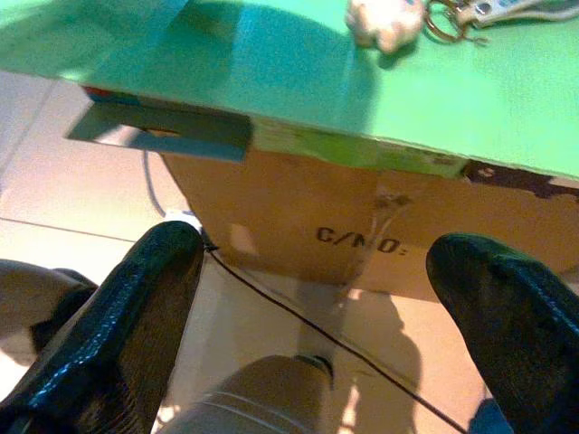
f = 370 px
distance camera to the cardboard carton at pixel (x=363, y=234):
42.7 centimetres
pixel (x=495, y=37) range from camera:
18.9 centimetres
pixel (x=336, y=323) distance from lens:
65.6 centimetres
